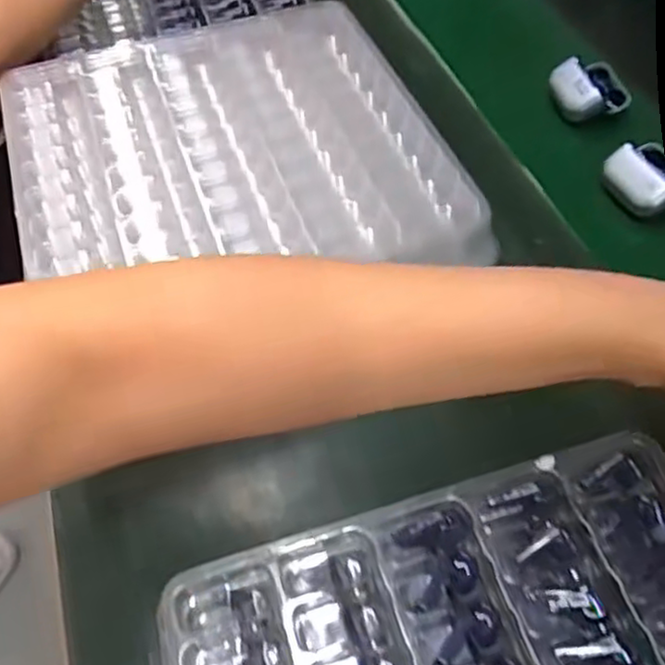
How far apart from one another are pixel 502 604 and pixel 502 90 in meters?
0.64

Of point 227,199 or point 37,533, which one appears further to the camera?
point 37,533

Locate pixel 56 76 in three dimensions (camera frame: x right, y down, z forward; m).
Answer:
(-0.194, -0.179, 0.482)

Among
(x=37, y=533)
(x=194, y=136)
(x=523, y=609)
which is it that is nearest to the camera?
(x=523, y=609)

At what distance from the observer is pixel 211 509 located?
0.41 m

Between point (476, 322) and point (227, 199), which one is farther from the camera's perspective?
point (227, 199)

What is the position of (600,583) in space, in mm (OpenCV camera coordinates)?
(121, 113, 311)

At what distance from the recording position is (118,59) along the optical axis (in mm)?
495

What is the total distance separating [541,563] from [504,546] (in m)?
0.02

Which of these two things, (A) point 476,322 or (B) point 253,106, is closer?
(A) point 476,322

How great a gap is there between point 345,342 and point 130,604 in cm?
23.7

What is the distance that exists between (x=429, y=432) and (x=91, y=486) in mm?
210

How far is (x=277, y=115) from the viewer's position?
453 millimetres

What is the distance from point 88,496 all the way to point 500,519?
22.9 centimetres

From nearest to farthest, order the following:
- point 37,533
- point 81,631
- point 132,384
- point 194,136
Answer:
point 132,384, point 81,631, point 194,136, point 37,533

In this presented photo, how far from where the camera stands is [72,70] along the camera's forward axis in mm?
477

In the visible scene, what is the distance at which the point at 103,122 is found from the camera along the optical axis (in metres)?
0.44

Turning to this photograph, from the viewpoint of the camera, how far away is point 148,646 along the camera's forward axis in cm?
38.1

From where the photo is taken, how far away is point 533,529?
12.78 inches

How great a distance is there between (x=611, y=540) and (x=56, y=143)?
15.80 inches

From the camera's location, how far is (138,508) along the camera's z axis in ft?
1.32

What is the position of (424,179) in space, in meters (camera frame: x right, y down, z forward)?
(0.056, -0.093, 0.415)

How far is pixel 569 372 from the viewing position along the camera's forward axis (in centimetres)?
26.4
